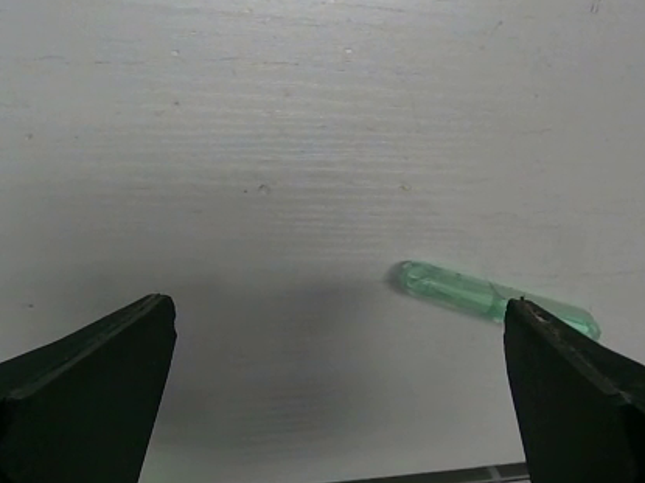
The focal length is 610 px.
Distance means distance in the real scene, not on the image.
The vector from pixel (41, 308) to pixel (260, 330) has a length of 8.1 cm.
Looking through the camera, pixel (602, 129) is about 23.8 cm away.
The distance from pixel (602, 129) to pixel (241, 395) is 18.1 cm.
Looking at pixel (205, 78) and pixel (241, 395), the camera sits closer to pixel (205, 78).
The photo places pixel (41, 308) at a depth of 23.1 cm.
